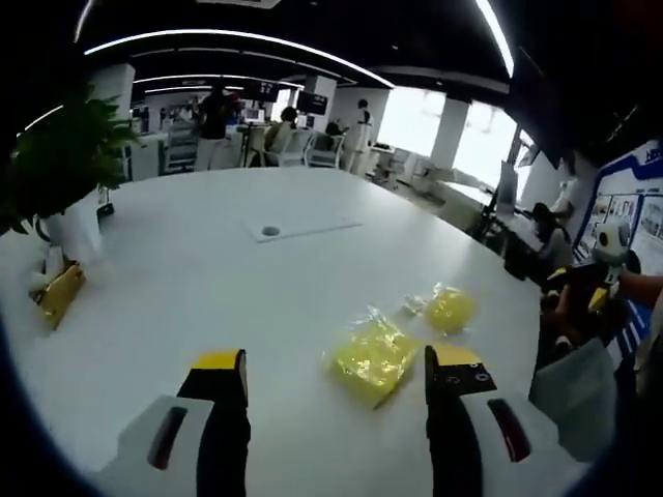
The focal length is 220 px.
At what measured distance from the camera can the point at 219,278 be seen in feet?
1.04

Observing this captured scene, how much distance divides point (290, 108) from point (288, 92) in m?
4.76

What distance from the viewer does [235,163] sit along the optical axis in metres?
2.73

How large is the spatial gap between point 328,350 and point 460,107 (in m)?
5.47

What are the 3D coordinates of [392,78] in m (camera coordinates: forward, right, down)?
(4.269, 1.442, -4.395)

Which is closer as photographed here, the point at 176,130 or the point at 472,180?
the point at 176,130

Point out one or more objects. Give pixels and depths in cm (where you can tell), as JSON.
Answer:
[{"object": "round block", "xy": [452, 308], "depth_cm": 31.5}, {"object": "potted plant", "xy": [62, 156]}, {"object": "white table", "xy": [207, 259], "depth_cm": 34.5}, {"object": "grey inset panel", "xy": [300, 228], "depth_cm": 51.1}, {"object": "yellow packet", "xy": [374, 360], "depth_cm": 21.1}]

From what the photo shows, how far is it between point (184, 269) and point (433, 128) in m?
5.45

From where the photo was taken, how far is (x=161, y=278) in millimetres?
274

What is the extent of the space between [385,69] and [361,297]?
549.3 cm

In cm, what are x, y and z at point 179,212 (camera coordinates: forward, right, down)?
(45.6, -40.3, -9.2)

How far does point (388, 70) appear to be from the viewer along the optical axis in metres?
3.70

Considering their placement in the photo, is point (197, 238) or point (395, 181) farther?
point (395, 181)

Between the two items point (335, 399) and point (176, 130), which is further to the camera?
point (176, 130)

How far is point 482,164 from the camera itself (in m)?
3.63

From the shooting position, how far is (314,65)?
4.33m

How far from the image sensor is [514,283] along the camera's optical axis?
1.706 ft

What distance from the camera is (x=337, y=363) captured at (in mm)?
208
